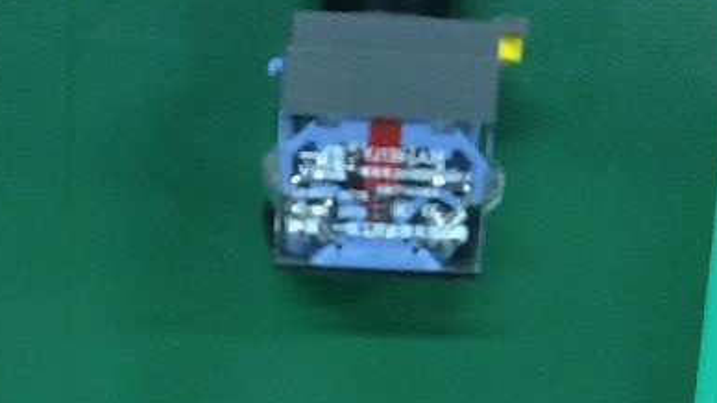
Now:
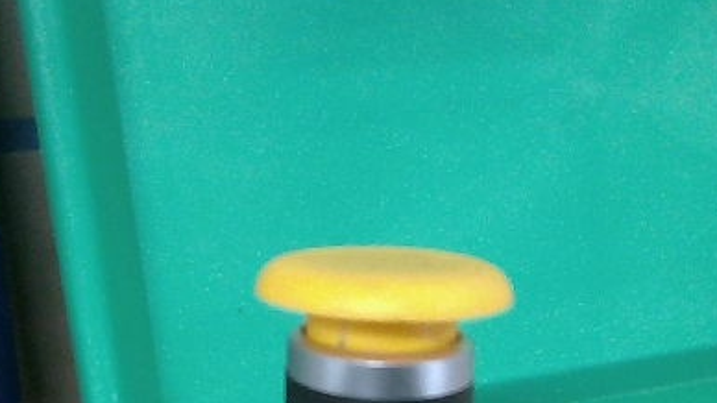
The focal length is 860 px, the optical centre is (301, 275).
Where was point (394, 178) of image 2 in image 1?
out of view
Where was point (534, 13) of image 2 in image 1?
out of view
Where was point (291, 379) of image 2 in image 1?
moved
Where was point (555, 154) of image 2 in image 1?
out of view
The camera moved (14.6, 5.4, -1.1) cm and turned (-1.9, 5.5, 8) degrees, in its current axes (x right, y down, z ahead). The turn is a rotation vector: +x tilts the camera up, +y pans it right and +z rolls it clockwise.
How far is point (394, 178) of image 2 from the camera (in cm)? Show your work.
In image 1: out of view, so can't triangulate
Depth by eye ≈ 27.3 cm
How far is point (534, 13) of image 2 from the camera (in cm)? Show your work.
In image 1: out of view, so can't triangulate
Depth by eye ≈ 27.1 cm
